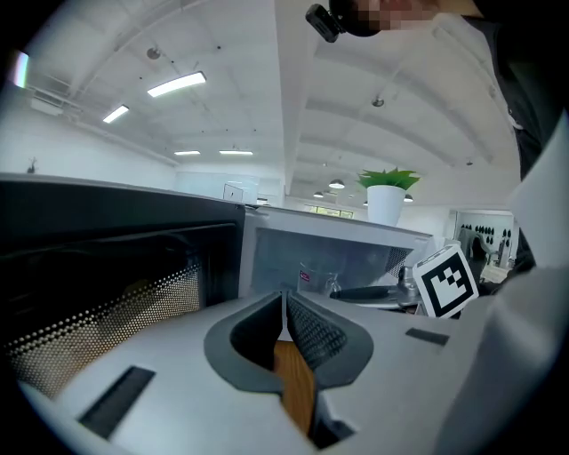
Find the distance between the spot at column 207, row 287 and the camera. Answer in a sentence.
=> The estimated depth of the spot at column 207, row 287 from the camera is 13cm.
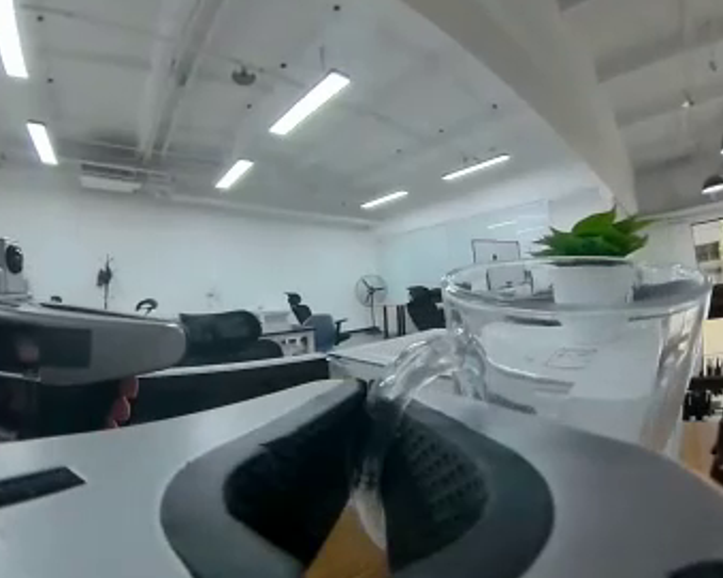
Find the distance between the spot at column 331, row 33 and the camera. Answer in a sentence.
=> The estimated depth of the spot at column 331, row 33 from the camera is 271cm.
